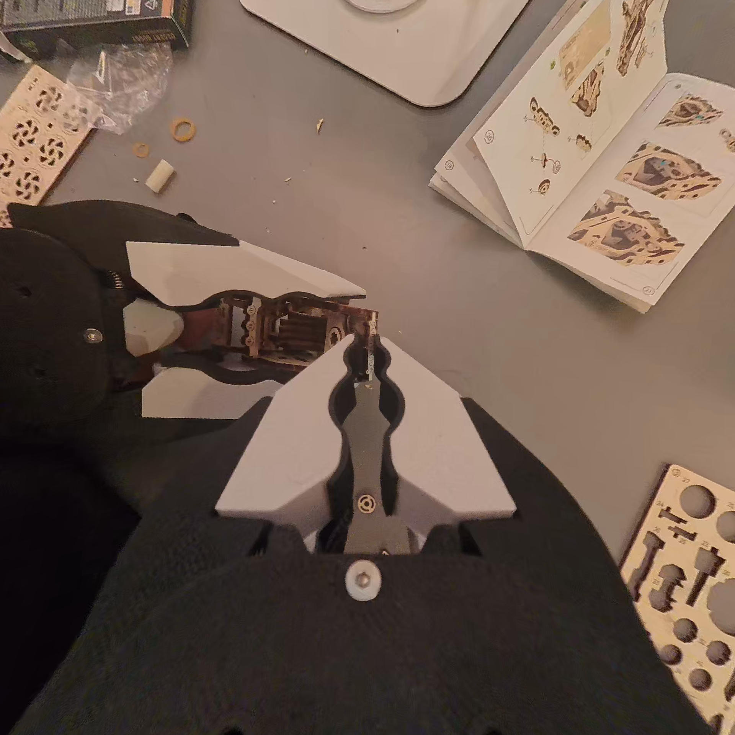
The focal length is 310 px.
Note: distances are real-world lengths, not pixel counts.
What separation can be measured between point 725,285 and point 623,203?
0.296 feet

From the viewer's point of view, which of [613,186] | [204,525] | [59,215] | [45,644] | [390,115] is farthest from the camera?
[390,115]

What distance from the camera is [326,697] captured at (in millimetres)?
38

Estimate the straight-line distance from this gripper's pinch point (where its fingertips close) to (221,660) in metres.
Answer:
0.125

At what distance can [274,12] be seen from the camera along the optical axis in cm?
26.0

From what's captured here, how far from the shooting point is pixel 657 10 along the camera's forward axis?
19.7 cm

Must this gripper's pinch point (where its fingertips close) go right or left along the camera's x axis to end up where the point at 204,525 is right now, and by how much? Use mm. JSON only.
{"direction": "left", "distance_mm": 33}

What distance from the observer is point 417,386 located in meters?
0.099

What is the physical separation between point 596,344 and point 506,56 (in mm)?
234

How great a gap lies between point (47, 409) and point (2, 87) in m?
0.387

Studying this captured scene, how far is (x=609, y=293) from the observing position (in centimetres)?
20.5

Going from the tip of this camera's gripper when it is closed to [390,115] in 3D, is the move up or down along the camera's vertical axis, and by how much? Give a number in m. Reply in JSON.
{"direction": "up", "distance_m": 0.187}

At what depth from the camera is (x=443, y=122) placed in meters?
0.242

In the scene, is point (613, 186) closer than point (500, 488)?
No

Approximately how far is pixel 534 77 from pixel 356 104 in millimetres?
137

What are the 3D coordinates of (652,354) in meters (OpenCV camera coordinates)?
(0.196, -0.009, 0.213)

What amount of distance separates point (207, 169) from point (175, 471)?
0.250m

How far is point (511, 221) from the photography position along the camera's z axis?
225mm

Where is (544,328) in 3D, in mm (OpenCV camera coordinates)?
(127, -28, 222)

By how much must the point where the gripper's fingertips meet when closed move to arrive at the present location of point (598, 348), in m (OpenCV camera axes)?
(0.162, 0.002, 0.064)

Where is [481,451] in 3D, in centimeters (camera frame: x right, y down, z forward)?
(2.8, 2.1, 7.7)

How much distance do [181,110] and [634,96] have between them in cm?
35.5

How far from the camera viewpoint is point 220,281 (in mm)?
131

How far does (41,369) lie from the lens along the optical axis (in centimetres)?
11.7

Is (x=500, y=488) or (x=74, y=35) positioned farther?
(x=74, y=35)

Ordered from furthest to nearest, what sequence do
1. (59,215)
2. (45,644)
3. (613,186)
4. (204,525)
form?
(613,186) → (45,644) → (59,215) → (204,525)

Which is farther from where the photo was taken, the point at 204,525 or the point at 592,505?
the point at 592,505
